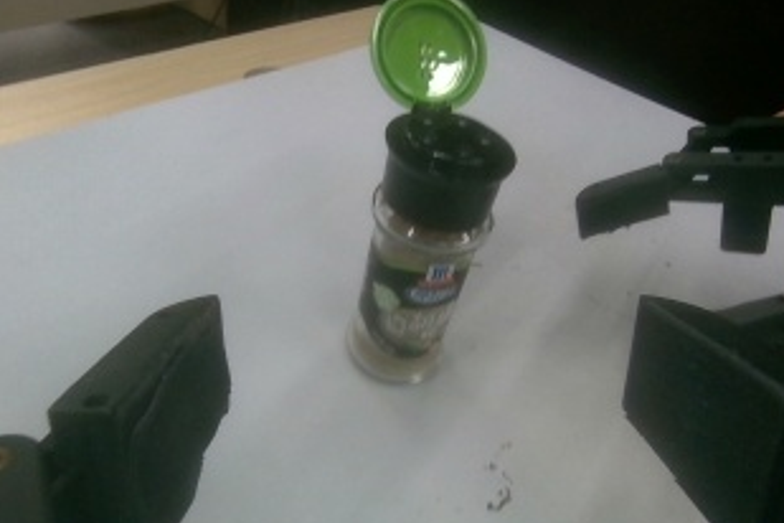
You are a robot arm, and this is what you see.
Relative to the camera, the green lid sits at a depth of 187 millimetres.
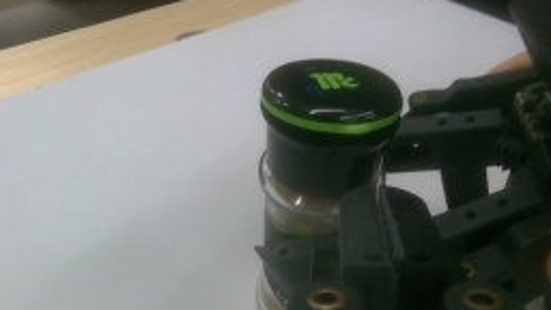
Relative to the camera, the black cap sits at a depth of 128 millimetres.
